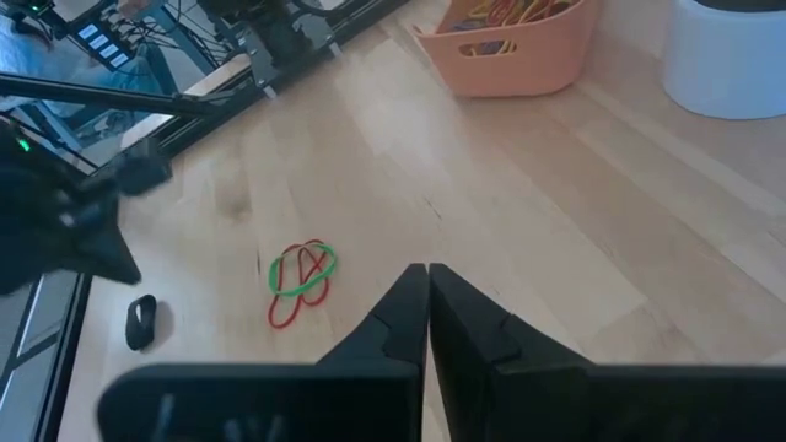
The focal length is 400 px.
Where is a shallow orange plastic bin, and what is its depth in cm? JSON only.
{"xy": [531, 71], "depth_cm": 32.1}
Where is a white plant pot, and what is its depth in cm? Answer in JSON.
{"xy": [725, 57], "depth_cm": 23.4}
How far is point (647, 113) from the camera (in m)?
0.29
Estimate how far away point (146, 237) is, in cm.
48.4
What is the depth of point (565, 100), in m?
0.33
